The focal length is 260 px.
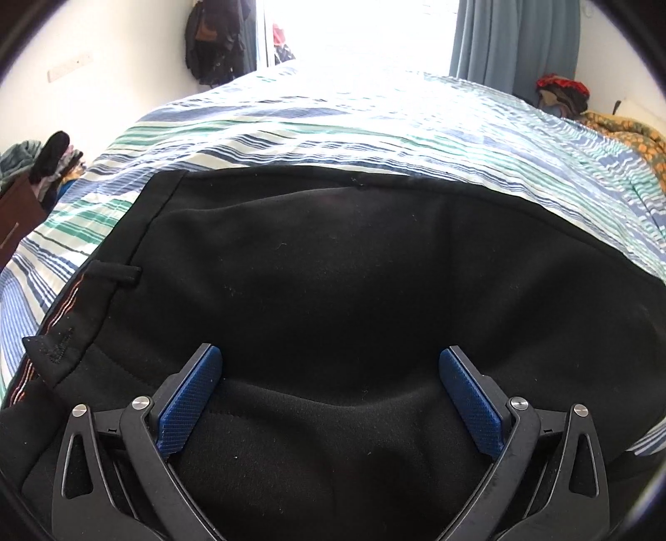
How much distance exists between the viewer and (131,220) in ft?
0.422

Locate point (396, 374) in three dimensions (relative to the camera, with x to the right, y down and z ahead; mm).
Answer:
(26, 39, 94)

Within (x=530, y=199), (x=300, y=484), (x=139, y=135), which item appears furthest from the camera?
(x=139, y=135)

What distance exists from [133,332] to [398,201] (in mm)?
156

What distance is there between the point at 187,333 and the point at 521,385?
14.3 centimetres

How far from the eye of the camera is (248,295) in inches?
4.15

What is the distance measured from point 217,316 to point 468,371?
101 mm

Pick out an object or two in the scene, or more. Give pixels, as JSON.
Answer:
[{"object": "wall", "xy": [156, 48]}]

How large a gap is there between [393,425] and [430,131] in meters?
0.298

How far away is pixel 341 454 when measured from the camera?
71mm

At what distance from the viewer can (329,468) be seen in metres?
0.068

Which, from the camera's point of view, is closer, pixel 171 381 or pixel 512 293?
pixel 171 381

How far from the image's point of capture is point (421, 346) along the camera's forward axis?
98 millimetres

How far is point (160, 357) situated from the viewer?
0.090 m

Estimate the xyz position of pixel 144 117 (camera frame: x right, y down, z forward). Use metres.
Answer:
(-0.334, -0.282, 0.307)

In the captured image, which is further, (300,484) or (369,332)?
(369,332)

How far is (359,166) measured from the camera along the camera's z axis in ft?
0.589

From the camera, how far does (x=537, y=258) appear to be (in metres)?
0.114
